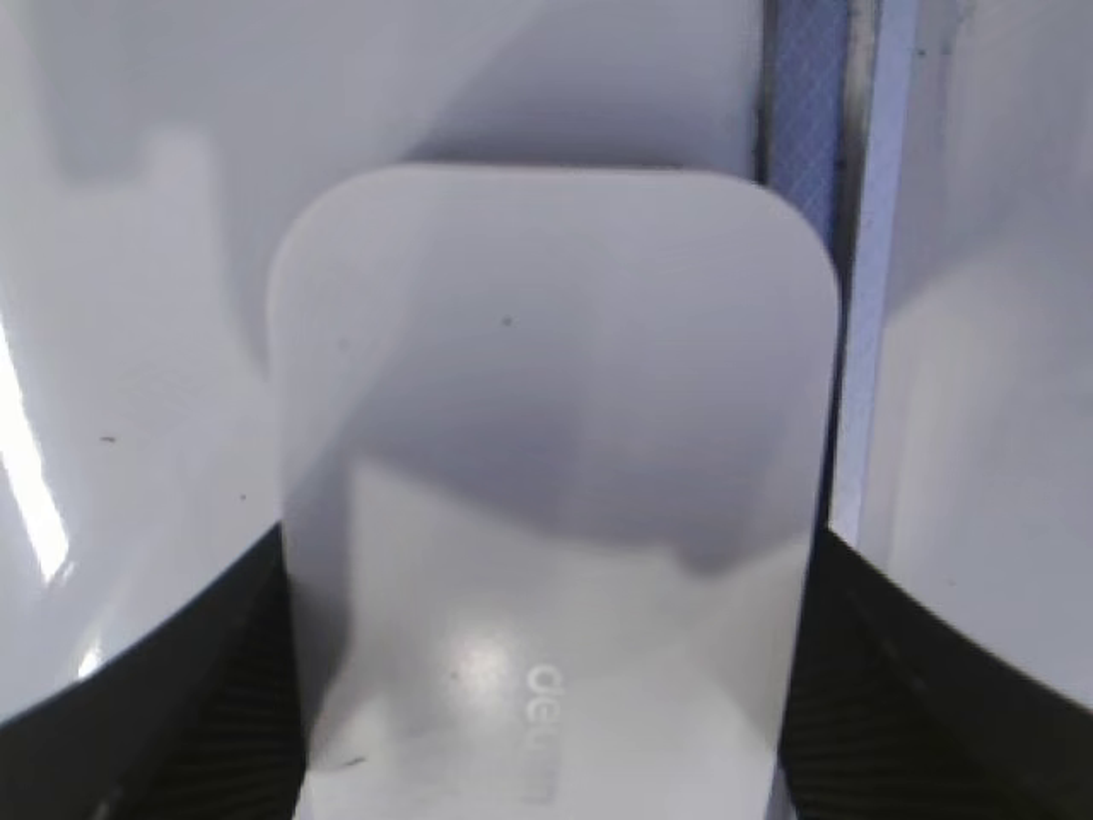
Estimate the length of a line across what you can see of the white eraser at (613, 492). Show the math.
Actual size: about 6.2 cm
Endpoints: (284, 492), (817, 492)
Apparent size = 817 - 284 = 533 px
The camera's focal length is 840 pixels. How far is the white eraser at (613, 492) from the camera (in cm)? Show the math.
Depth = focal length * actual size / apparent size = 840 * 6.2 / 533 = 9.8 cm
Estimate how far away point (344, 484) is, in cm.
9.6
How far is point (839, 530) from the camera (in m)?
0.135
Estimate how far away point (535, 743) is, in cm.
10.7
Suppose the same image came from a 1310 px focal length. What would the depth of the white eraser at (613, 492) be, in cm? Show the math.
Depth = focal length * actual size / apparent size = 1310 * 6.2 / 533 = 15.2 cm
